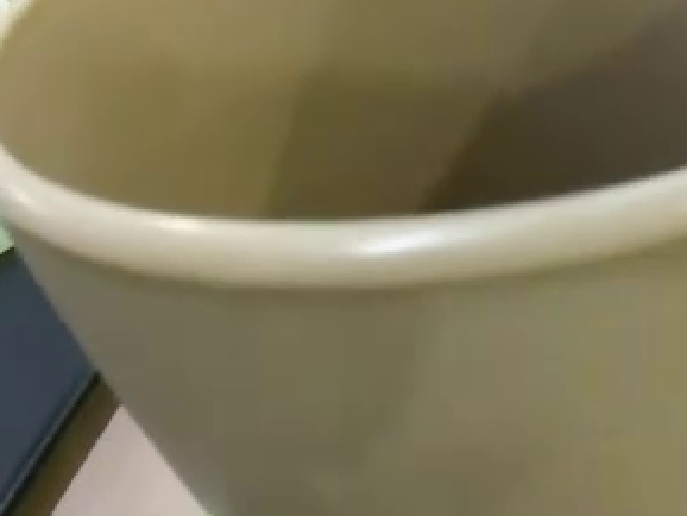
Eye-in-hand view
1. Camera distance of the point at (621, 34)?
10.7 cm.
2. Estimate depth: the point at (407, 410).
6.0 cm.
3. Which is closest to the camera between the point at (10, 131) and the point at (383, 58)?
The point at (10, 131).
